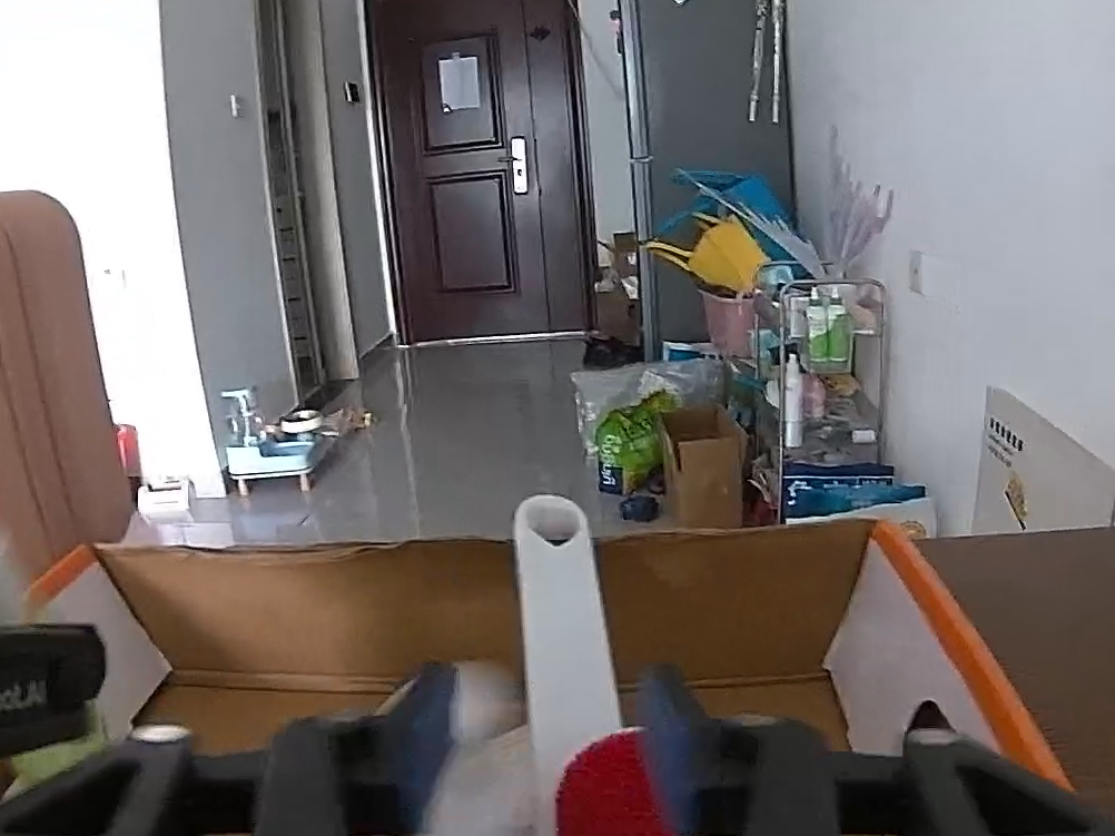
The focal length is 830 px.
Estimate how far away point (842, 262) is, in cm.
207.9
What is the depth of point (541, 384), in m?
3.777
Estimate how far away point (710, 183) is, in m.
2.448
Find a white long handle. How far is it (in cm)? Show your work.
Position in the image: (574, 705)
Opposite edges: (525, 672), (612, 663)
Apparent size = √((612 - 525)² + (672 - 663)²) = 87 px
True size ≈ 2.5 cm
Distance = focal length × true size / apparent size = 830 × 2.5 / 87 = 23.9 cm
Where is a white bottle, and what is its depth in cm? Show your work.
Position in the image: (790, 359)
Opposite edges: (791, 347), (791, 448)
Apparent size = 448 - 347 = 101 px
True size ≈ 23.0 cm
Distance = focal length × true size / apparent size = 830 × 23.0 / 101 = 189.0 cm
